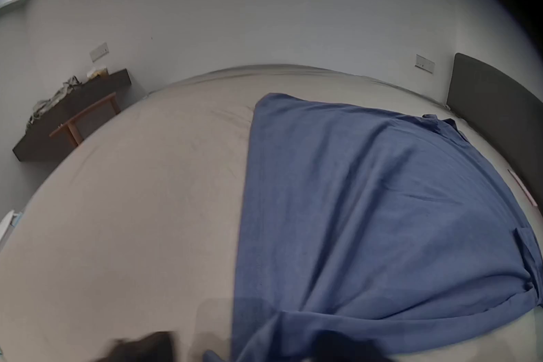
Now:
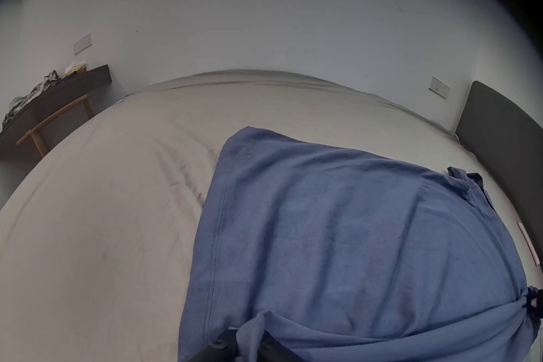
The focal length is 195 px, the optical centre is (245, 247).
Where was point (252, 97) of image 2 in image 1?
[266, 82]
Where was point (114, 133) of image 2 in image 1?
[161, 109]
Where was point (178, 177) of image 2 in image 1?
[232, 116]
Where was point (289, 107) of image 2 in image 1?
[295, 85]
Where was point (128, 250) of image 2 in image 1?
[210, 141]
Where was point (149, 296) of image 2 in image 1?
[231, 151]
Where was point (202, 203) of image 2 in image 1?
[252, 122]
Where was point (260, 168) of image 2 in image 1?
[283, 110]
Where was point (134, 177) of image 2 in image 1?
[199, 120]
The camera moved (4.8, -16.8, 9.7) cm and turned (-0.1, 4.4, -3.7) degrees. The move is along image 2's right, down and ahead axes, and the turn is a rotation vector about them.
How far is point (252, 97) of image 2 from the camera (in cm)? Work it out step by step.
Same point in image 1: (266, 82)
Lens distortion: too large to triangulate
Depth ≈ 42.9 cm
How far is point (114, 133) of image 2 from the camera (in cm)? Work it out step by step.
Same point in image 1: (161, 109)
Lens distortion: too large to triangulate
Depth ≈ 34.3 cm
